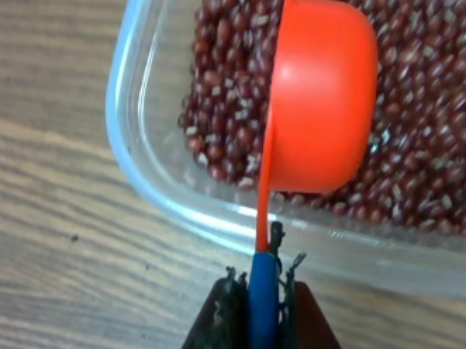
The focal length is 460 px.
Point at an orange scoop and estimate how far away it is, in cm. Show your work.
Pixel: (325, 59)
Endpoints: (268, 121), (368, 134)
Span in pixels = sqrt((368 - 268)**2 + (134 - 121)**2) = 101 px
Actual span ~ 2.9 cm
Distance = focal length * actual span / span in pixels = 460 * 2.9 / 101 = 13.2 cm
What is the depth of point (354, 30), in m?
0.130
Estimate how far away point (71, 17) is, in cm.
23.6
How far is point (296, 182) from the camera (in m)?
0.133
